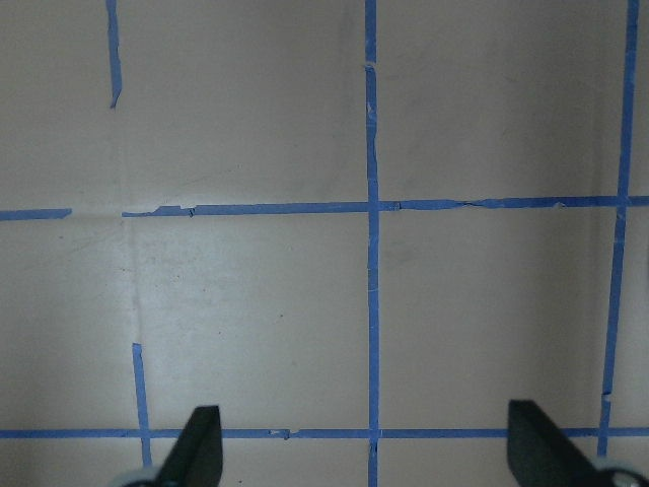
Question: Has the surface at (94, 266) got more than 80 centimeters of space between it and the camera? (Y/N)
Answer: N

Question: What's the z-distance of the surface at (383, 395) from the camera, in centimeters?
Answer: 49.2 centimeters

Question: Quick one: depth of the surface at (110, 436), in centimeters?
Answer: 51.1 centimeters

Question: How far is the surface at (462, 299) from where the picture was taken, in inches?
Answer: 18.6 inches

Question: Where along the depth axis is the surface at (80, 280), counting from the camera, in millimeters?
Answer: 484 millimeters

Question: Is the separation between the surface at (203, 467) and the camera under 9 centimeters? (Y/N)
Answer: N

